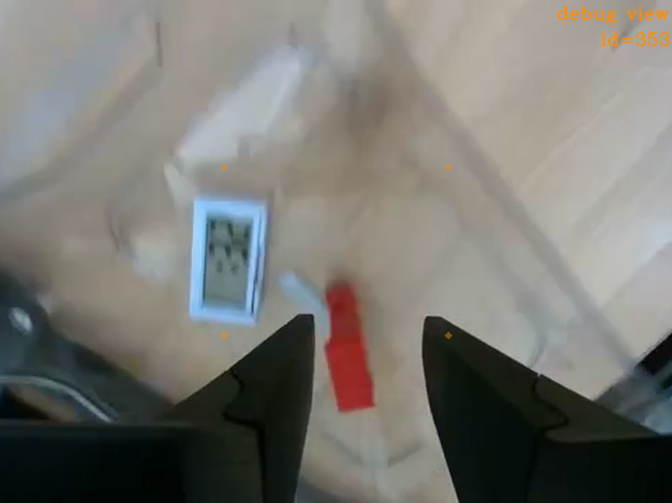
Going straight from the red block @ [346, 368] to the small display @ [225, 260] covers 8 centimetres.
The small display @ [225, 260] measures 4 centimetres across.
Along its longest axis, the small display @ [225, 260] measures 6 centimetres.
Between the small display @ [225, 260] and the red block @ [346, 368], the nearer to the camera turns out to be the red block.
